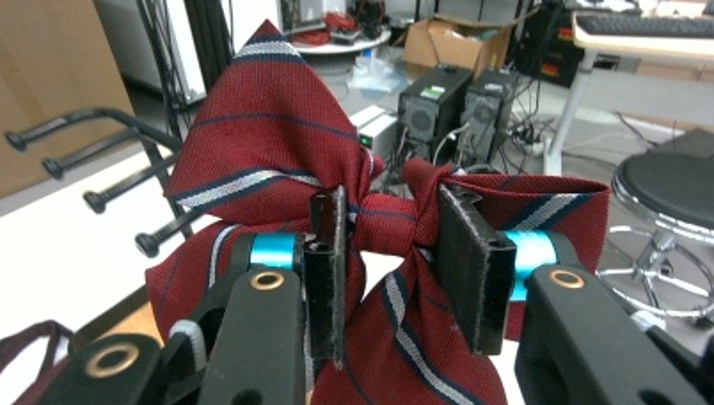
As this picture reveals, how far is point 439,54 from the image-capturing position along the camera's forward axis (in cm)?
229.1

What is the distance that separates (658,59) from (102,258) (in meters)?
1.26

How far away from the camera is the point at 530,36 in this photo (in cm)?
237.5

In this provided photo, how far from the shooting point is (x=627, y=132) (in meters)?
1.98

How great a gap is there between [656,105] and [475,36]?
117.7 cm

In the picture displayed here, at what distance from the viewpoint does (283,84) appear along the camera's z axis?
9.2cm

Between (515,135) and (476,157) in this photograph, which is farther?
(515,135)

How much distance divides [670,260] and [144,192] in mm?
1382

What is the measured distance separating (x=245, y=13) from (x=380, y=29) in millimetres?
1359

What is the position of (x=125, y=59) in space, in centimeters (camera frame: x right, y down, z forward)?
(-119.0, -73.5, 195.3)

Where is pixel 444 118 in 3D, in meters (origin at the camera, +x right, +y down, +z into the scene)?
(0.333, -0.320, 1.469)

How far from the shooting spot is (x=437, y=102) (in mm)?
1393

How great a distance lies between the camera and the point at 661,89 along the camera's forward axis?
54.99 inches

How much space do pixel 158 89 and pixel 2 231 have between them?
175.3cm

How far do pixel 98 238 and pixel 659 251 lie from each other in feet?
4.06

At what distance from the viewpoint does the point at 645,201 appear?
865 millimetres

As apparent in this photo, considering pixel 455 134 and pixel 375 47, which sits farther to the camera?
pixel 375 47

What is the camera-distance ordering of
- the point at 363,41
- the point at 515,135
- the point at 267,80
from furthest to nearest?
1. the point at 363,41
2. the point at 515,135
3. the point at 267,80

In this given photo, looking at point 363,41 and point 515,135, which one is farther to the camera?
point 363,41

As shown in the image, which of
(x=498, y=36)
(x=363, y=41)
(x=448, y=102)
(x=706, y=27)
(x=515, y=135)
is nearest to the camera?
(x=706, y=27)

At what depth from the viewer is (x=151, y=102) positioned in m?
2.03

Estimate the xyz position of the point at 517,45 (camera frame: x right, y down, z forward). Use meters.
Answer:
(1.016, -0.994, 2.443)

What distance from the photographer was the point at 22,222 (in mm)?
438
